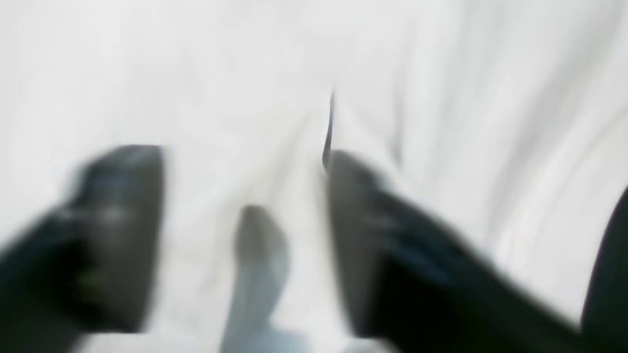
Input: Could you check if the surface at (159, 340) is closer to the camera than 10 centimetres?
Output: No.
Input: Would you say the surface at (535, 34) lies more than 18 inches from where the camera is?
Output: No.
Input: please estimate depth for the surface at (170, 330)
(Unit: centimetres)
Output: 20.6 centimetres.
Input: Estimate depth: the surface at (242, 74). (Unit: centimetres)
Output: 21.1 centimetres.
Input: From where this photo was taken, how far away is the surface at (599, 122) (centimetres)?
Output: 18.4 centimetres.
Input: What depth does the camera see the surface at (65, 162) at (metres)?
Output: 0.227 metres.
